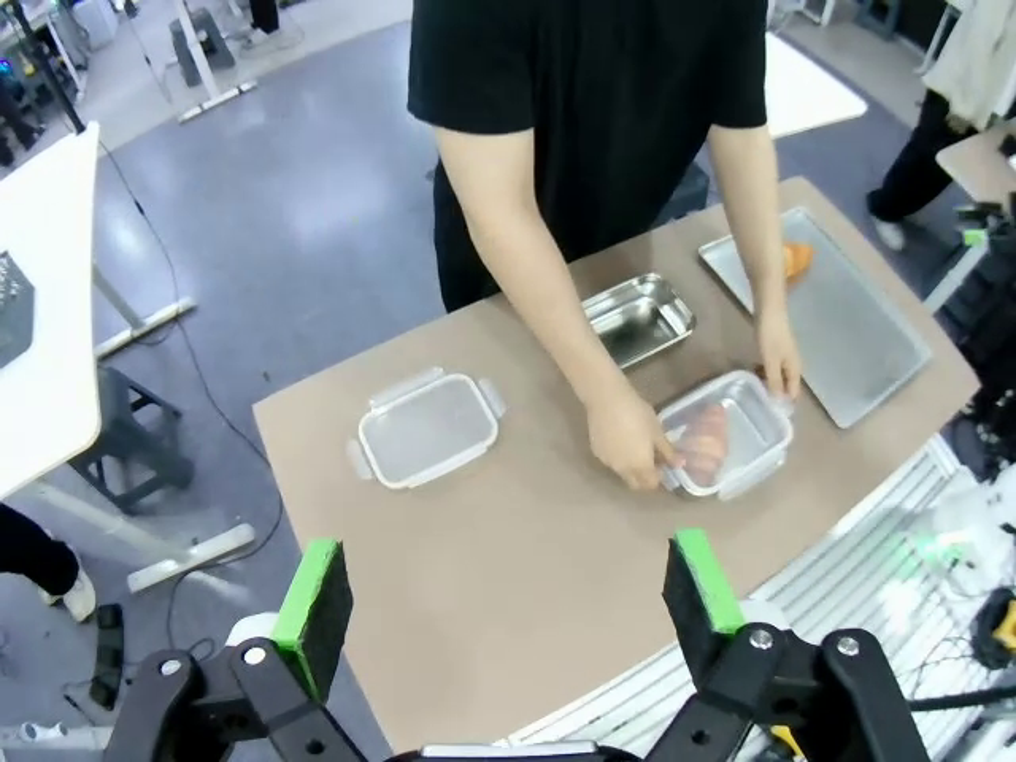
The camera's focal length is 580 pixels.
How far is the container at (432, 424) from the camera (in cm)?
84.8
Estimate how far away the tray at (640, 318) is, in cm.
91.5
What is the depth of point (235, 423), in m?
1.79
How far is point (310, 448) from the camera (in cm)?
81.5
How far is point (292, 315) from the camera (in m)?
1.99
